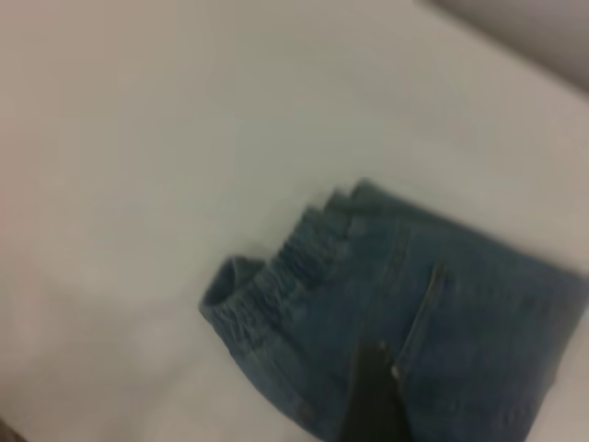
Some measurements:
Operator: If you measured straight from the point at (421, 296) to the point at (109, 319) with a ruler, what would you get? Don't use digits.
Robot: twenty-nine centimetres
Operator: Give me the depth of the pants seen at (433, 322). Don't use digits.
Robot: fifty-one centimetres
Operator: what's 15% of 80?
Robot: It's 12
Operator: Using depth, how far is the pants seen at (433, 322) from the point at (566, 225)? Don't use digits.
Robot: sixteen centimetres
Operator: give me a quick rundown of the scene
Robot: A dark blue fabric item, likely a garment, lies bunched up on a plain pale surface. The image is blurry and a dark shape pokes in at the bottom edge.
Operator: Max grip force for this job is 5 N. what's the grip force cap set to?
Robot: The grip force cap is 5 N.
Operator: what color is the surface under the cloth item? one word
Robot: White
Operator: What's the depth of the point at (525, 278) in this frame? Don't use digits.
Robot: fifty-two centimetres
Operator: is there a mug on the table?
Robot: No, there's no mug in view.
